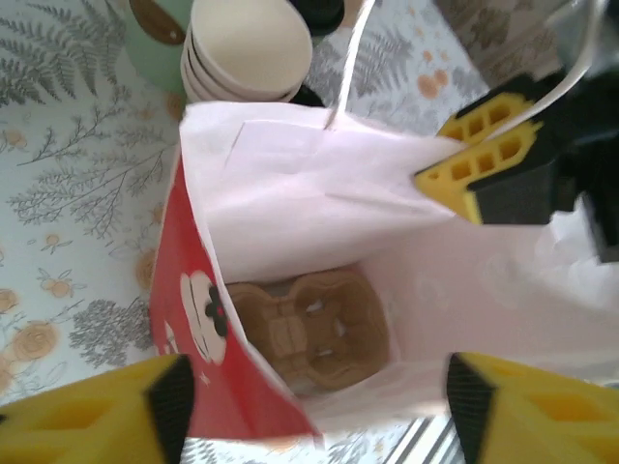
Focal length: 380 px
**Question:** If the gripper pushed the coffee cup at (x=250, y=43) sideways away from itself, which way would the coffee cup at (x=250, y=43) slide, right or left, from the camera's view?
**Answer:** left

**Question:** Seen from the wrist camera, if the arm fetches the coffee cup at (x=250, y=43) and brings it back to the gripper's starting point, is the trip back a move to the left?
**Answer:** no

